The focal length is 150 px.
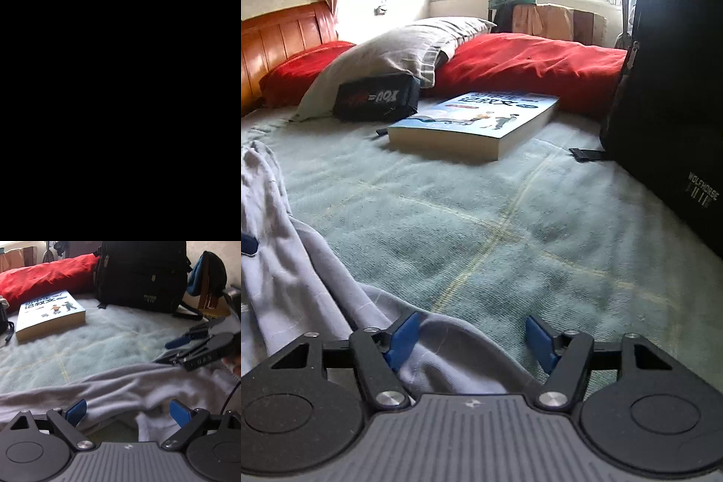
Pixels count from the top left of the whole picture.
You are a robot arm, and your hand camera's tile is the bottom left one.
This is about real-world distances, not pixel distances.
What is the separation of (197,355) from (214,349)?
0.99 inches

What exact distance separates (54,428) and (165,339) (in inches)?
11.64

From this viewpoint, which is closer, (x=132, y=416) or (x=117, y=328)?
(x=132, y=416)

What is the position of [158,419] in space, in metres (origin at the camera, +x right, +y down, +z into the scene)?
(0.041, 0.063, 0.150)

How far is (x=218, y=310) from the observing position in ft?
3.18

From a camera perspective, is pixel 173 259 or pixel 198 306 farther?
pixel 198 306

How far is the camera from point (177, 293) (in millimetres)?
468

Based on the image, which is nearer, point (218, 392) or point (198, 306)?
point (218, 392)

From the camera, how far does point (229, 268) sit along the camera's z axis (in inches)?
35.84

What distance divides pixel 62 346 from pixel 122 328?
141 mm

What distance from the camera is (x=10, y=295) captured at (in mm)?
419

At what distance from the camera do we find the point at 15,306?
0.43 m

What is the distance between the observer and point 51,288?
0.49m

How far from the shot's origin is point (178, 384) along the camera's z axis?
0.19 meters

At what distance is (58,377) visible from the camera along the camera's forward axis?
0.21 meters

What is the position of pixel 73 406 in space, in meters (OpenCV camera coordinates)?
(-0.040, 0.037, 0.116)

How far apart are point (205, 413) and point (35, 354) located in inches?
11.07

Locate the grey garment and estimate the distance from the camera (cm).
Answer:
[70, 391], 17.1 cm
